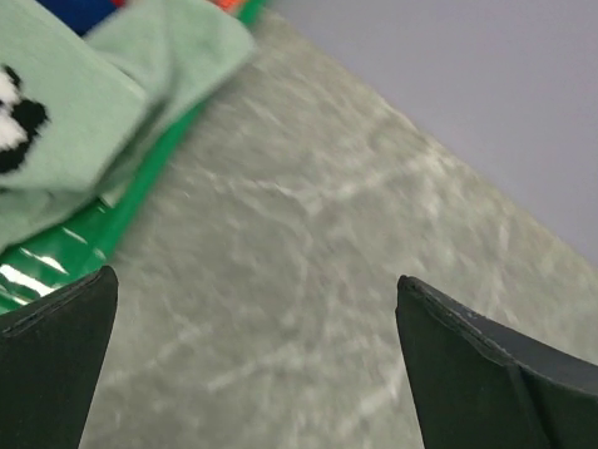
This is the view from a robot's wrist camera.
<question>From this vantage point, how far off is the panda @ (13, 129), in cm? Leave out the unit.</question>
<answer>26.9</answer>
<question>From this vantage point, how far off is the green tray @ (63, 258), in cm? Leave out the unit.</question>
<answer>34.1</answer>
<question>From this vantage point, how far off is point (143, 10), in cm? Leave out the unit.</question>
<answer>33.1</answer>
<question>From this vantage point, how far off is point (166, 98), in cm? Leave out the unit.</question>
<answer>33.8</answer>
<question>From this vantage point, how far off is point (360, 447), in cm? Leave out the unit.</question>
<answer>43.2</answer>
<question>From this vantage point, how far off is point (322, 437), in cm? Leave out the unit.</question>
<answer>41.8</answer>
